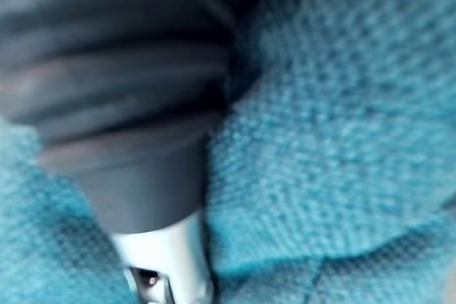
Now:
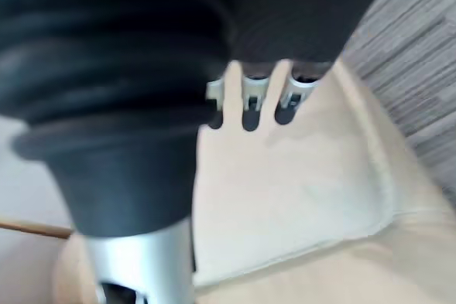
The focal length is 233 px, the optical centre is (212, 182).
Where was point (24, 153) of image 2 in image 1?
on the gripper
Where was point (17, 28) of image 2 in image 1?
on the gripper
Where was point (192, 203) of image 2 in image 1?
on the gripper
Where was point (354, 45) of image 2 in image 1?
out of view
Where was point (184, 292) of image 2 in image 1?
on the gripper
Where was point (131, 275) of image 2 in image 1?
on the gripper
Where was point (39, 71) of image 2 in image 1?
on the gripper
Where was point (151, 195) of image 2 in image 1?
on the gripper
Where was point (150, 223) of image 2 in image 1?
on the gripper
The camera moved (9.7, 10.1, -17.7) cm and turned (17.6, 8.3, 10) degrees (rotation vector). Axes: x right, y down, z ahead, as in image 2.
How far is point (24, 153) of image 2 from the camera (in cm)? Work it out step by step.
Same point in image 1: it moves with the camera, so can't triangulate
Depth by eye ≈ 4.8 cm
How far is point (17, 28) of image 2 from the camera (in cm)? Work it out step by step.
Same point in image 1: it moves with the camera, so can't triangulate
Depth by eye ≈ 3.6 cm
